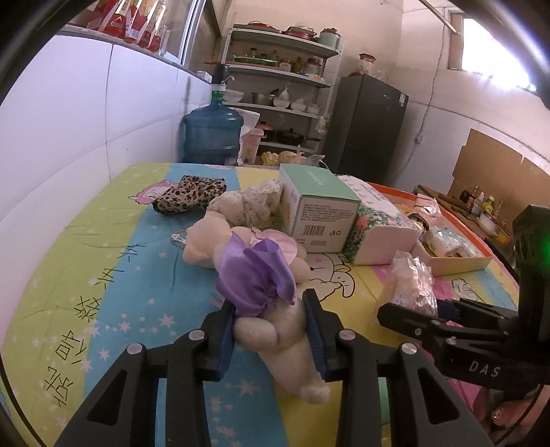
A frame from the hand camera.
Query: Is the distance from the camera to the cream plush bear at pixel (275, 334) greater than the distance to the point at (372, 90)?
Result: Nope.
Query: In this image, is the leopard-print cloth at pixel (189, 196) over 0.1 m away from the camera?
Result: Yep.
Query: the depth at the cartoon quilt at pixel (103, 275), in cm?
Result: 14.0 cm.
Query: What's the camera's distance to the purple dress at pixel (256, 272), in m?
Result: 0.099 m.
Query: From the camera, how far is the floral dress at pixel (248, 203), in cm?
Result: 19.1 cm.
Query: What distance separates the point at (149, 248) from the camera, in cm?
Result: 17.9 cm.
